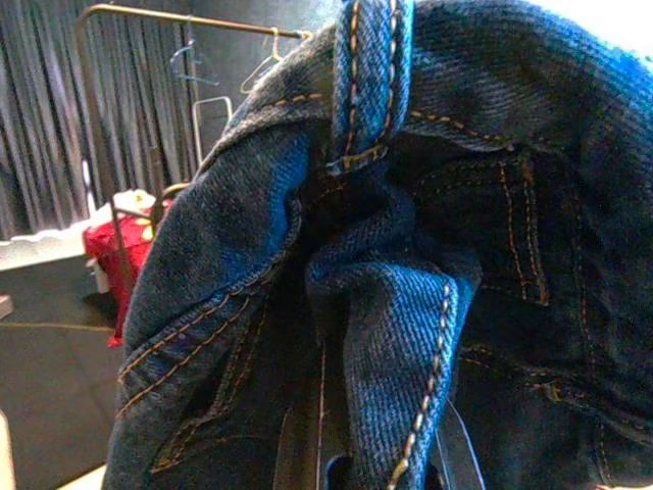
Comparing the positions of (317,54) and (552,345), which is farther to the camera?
(552,345)

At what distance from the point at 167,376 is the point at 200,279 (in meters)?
0.021

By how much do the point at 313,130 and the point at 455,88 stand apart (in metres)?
0.022

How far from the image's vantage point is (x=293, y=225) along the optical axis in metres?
0.072

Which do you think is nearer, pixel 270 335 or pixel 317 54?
pixel 317 54

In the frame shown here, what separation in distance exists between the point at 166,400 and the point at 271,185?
0.156 ft

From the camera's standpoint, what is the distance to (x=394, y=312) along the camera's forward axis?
6.0 centimetres

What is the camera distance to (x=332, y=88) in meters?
0.061

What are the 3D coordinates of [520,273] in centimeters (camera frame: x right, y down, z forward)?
(4.1, 0.6, 9.0)

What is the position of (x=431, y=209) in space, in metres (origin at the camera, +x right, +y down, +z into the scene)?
(0.021, -0.007, 0.084)

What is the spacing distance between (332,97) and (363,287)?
0.029 m

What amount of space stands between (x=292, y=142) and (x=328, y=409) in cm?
4.2

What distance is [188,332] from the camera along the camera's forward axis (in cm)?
7.6

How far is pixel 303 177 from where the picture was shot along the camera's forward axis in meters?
0.068

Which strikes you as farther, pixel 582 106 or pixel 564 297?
pixel 564 297

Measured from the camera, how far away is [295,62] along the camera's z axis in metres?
0.063

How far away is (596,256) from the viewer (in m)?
0.074

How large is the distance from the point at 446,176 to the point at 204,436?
0.076 meters

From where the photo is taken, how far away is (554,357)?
0.305 ft

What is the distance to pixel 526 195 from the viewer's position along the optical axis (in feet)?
0.255

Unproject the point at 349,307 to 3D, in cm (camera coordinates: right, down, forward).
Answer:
(0.3, 1.1, 7.0)
